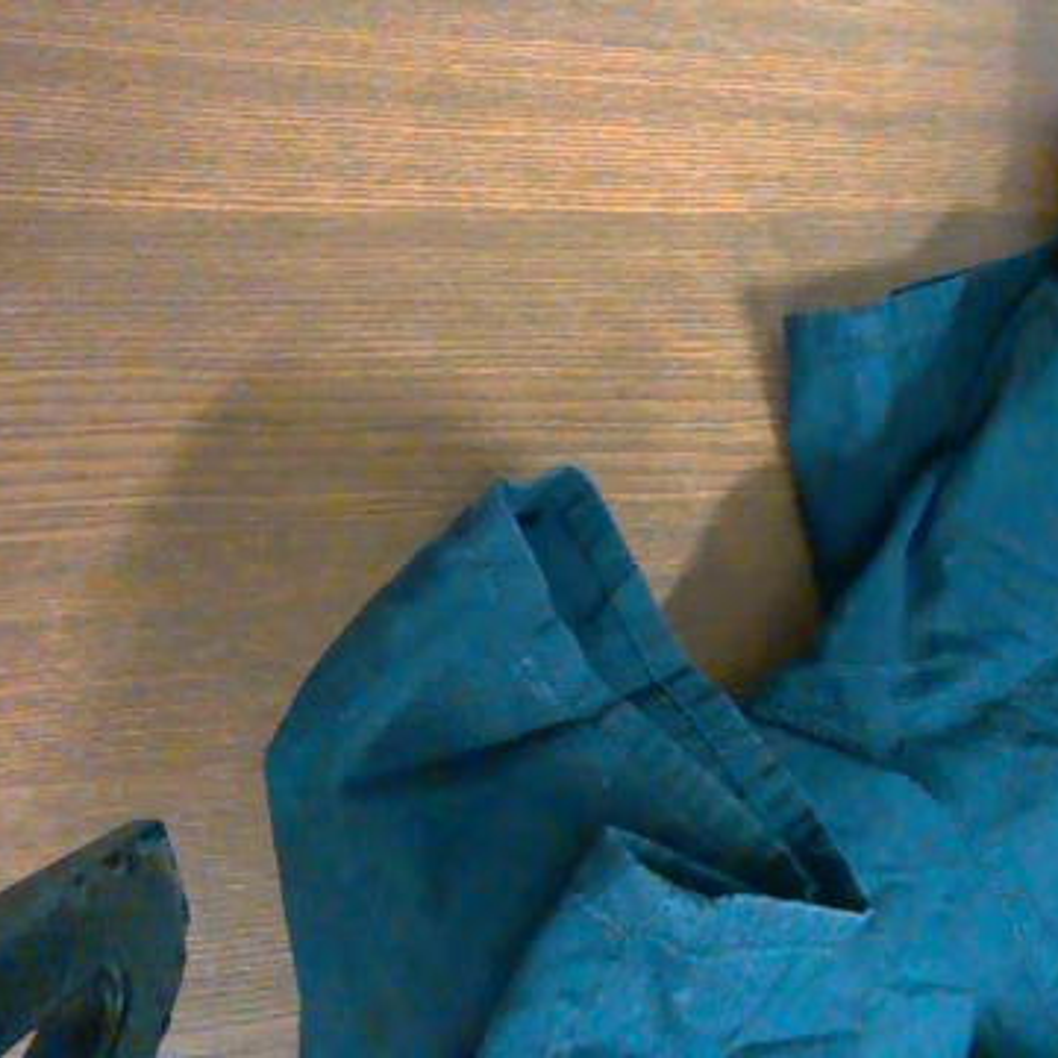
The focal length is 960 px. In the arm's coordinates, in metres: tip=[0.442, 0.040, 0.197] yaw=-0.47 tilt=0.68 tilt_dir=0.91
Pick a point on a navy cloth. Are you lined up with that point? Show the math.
Navy cloth: at (621, 865)
Going straight down, the gripper lands at: (553, 789)
Gap right in the picture ≈ 0.010 m
Gap up in the picture ≈ -0.012 m
Picture right, in the arm's axes = (cos(yaw), sin(yaw)) = (cos(-0.47), sin(-0.47)) = (0.892, -0.453)
Picture up, in the arm's axes = (-sin(yaw), cos(yaw)) = (0.453, 0.892)
Move = gap right * picture right + gap up * picture up = 0.010 * (0.892, -0.453) + (-0.012) * (0.453, 0.892) = (0.003, -0.015) m
Target = tip + move = (0.442, 0.040) + (0.003, -0.015) = (0.445, 0.025) m
Distance to move = sqrt(0.003^2 + (-0.015)^2) = 0.015 m
Lined up (within 0.02 m)? 0.015 < 0.02, so yes
